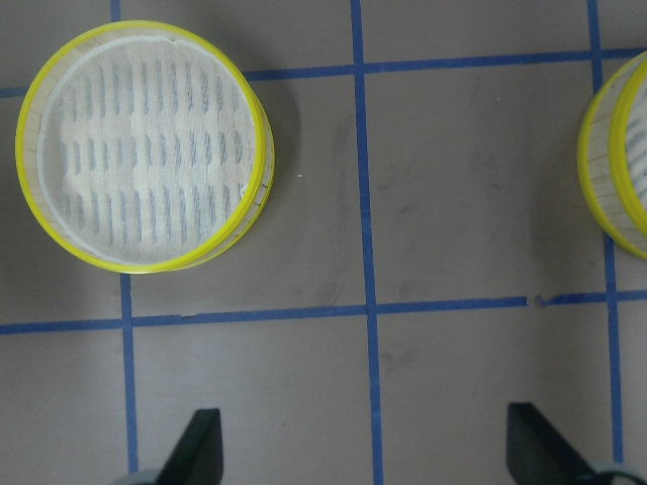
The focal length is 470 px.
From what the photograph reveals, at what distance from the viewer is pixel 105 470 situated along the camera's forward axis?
1.538ft

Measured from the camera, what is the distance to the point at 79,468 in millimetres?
469

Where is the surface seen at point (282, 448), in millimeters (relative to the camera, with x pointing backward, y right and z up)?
(-466, -47, -209)

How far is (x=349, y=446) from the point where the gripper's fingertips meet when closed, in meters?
0.339

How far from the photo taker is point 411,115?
1.524 feet

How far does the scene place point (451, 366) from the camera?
464 millimetres

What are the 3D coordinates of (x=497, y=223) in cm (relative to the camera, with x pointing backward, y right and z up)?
(-46.4, 16.7, 1.6)

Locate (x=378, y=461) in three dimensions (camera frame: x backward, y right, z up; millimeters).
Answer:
(-465, 49, -221)

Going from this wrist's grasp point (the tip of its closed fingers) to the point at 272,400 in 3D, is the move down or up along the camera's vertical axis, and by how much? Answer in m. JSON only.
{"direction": "down", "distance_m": 0.101}

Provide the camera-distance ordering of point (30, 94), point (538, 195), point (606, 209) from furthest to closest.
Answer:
1. point (538, 195)
2. point (606, 209)
3. point (30, 94)

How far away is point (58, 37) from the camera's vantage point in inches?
18.33

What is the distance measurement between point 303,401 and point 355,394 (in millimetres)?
52

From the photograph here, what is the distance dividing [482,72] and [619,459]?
16.09 inches

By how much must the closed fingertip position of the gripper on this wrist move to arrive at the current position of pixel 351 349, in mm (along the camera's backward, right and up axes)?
(-306, 11, -49)

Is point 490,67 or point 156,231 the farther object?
point 490,67

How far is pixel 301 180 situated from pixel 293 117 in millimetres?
63

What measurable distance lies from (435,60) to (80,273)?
1.357 ft

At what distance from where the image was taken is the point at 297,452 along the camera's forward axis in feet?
1.528

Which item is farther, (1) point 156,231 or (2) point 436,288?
(2) point 436,288

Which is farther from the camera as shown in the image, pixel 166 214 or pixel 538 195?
pixel 538 195

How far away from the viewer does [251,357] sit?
1.530 ft

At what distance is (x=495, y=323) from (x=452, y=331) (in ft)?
0.144

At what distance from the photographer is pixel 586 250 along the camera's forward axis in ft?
1.521

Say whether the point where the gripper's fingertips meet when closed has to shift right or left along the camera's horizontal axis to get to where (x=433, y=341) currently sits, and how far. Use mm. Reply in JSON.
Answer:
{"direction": "right", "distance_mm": 92}

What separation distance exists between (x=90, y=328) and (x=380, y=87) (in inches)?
14.88

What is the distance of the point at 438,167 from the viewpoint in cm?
46.4

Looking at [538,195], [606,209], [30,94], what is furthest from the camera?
[538,195]
